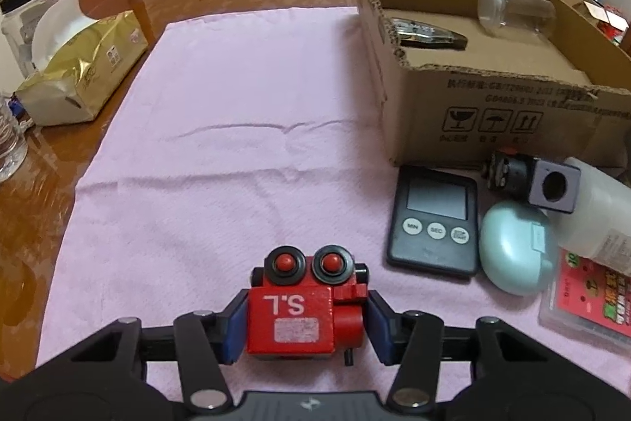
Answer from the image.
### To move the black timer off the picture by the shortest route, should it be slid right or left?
right

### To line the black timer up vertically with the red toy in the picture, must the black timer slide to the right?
no

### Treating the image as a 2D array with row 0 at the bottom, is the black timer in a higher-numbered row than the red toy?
yes

